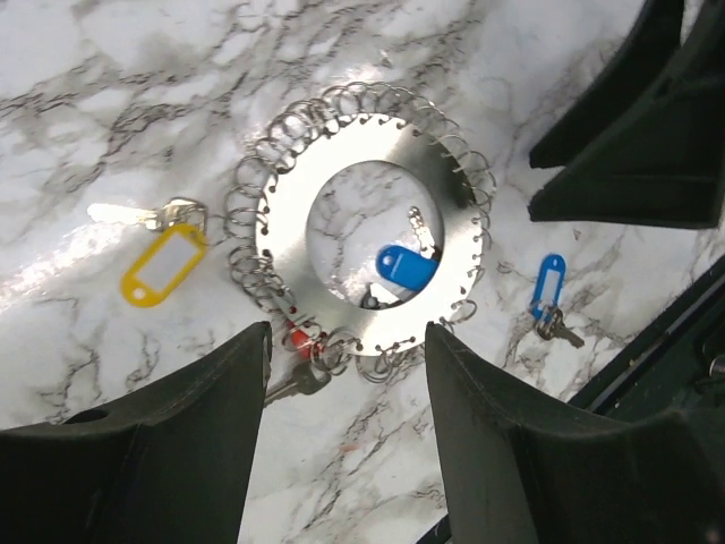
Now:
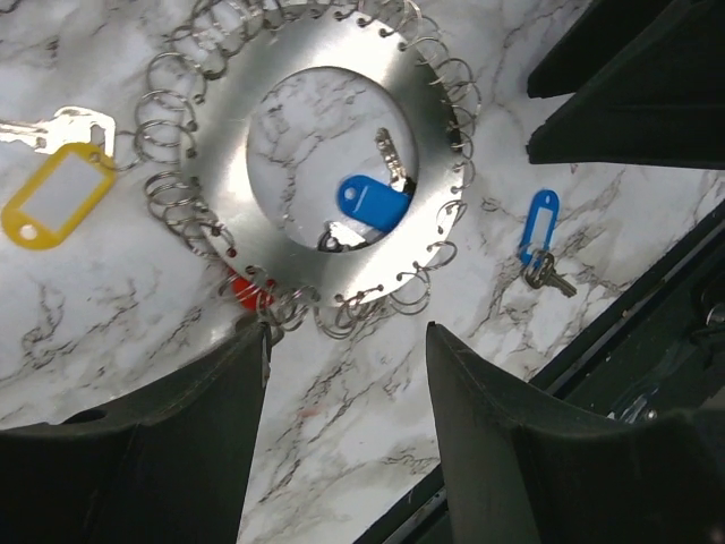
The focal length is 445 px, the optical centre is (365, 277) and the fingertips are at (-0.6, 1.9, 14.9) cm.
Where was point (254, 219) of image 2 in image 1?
[310, 281]
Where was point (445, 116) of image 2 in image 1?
[466, 196]
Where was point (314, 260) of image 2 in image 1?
[357, 315]
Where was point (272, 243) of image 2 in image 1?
[324, 301]
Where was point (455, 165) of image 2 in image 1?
[474, 236]
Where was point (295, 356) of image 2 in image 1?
[339, 397]
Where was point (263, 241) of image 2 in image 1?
[317, 300]
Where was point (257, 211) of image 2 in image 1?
[313, 275]
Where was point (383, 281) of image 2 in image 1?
[415, 334]
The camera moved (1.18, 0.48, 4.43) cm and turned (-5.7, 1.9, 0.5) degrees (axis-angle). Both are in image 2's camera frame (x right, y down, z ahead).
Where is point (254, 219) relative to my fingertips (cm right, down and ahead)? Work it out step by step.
Match in image 1: (310, 281)
Lens distortion: small
With the camera's turn undone = (310, 281) rotated by (5.7, -1.9, -0.5) degrees = (295, 237)
Shift in x = 295 - 254 = 41 px
Pixels from centre = 295 - 365 = -70 px
Depth = (focal length * move right - pixels from centre * move ahead) / shift = (445 * 1.18 - (-70) * 4.43) / 41 = (525.1 - (-310.1)) / 41 = 835.2 / 41 = 20.4 cm
Right of the camera = (x - centre x) * depth / focal length = (254 - 365) * 20.4 / 445 = -5.1 cm
Down from the camera = (y - centre y) * depth / focal length = (219 - 277) * 20.4 / 445 = -2.7 cm
Offset = (right, down, depth) - fingertips = (-5.1, -2.7, 20.4) - (-0.6, 1.9, 14.9) = (-4.5, -4.6, 5.5) cm
Between the fingers? no
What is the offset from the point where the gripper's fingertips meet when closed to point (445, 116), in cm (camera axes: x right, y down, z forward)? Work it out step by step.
Match in image 1: (466, 196)
Lens distortion: small
With the camera's turn undone = (466, 196) rotated by (5.7, -1.9, -0.5) degrees = (452, 149)
Shift in y = 149 - 116 = 33 px
Pixels from centre = 149 - 277 = -128 px
Depth = (focal length * move down - pixels from centre * move ahead) / shift = (445 * 0.48 - (-128) * 4.43) / 33 = (213.6 - (-567.04)) / 33 = 780.64 / 33 = 23.7 cm
Right of the camera = (x - centre x) * depth / focal length = (445 - 365) * 23.7 / 445 = 4.3 cm
Down from the camera = (y - centre y) * depth / focal length = (116 - 277) * 23.7 / 445 = -8.6 cm
Offset = (right, down, depth) - fingertips = (4.3, -8.6, 23.7) - (-0.6, 1.9, 14.9) = (4.9, -10.5, 8.8) cm
Between the fingers? no
